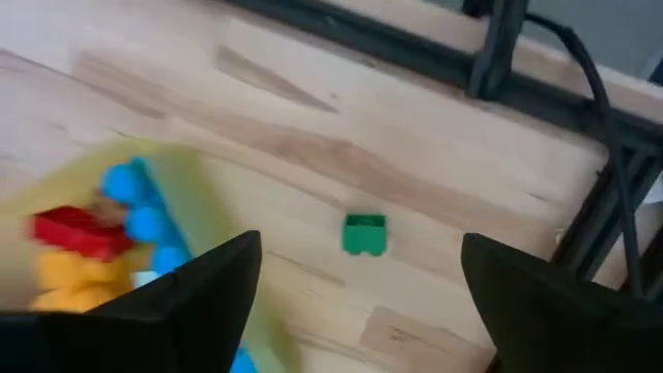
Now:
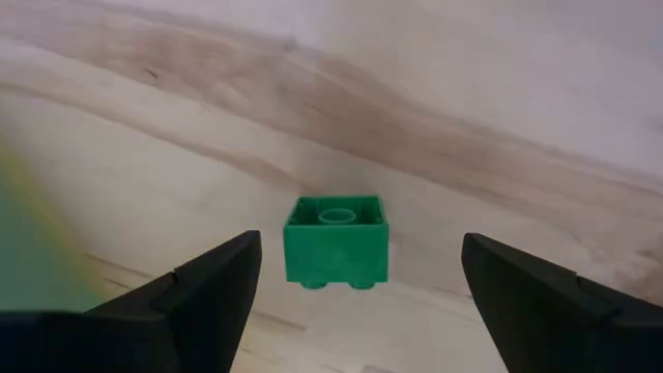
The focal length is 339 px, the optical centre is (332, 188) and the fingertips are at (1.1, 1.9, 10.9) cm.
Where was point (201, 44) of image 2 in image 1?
[306, 141]
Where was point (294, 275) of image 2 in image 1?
[346, 246]
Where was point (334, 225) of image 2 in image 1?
[363, 226]
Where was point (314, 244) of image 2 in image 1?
[354, 233]
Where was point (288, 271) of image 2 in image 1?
[343, 245]
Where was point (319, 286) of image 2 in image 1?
[357, 253]
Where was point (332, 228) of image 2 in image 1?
[361, 227]
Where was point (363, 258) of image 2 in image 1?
[375, 241]
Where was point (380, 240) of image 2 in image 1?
[382, 233]
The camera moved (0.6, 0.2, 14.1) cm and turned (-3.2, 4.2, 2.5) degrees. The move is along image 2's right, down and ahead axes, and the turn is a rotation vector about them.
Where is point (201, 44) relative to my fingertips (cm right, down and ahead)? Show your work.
Same point in image 1: (306, 141)
Lens distortion: small
Without the rotation = (306, 141) rotated by (3.2, -4.2, -2.5) degrees = (278, 123)
Parallax in y = 123 - 44 = 79 px
Pixels from centre = 123 - 188 = -65 px
Depth = (focal length * move down - pixels from centre * move ahead) / parallax = (339 * 0.2 - (-65) * 14.1) / 79 = (67.8 - (-916.5)) / 79 = 984.3 / 79 = 12.5 cm
Right of the camera = (x - centre x) * depth / focal length = (201 - 332) * 12.5 / 339 = -4.8 cm
Down from the camera = (y - centre y) * depth / focal length = (44 - 188) * 12.5 / 339 = -5.3 cm
Offset = (right, down, depth) - fingertips = (-4.8, -5.3, 12.5) - (1.1, 1.9, 10.9) = (-5.9, -7.2, 1.6) cm
Would closing now pinch that exact spot? no
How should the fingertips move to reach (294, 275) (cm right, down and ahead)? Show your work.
Same point in image 1: (346, 246)
Lens distortion: small
Without the rotation = (346, 246) rotated by (3.2, -4.2, -2.5) degrees = (323, 227)
Parallax in y = 227 - 275 = -48 px
Pixels from centre = 227 - 188 = 39 px
Depth = (focal length * move down - pixels from centre * move ahead) / parallax = (339 * 0.2 - 39 * 14.1) / (-48) = (67.8 - 549.9) / (-48) = -482.1 / (-48) = 10.0 cm
Right of the camera = (x - centre x) * depth / focal length = (294 - 332) * 10.0 / 339 = -1.1 cm
Down from the camera = (y - centre y) * depth / focal length = (275 - 188) * 10.0 / 339 = 2.6 cm
Offset = (right, down, depth) - fingertips = (-1.1, 2.6, 10.0) - (1.1, 1.9, 10.9) = (-2.2, 0.7, -0.9) cm
Would closing now pinch that exact spot? maybe
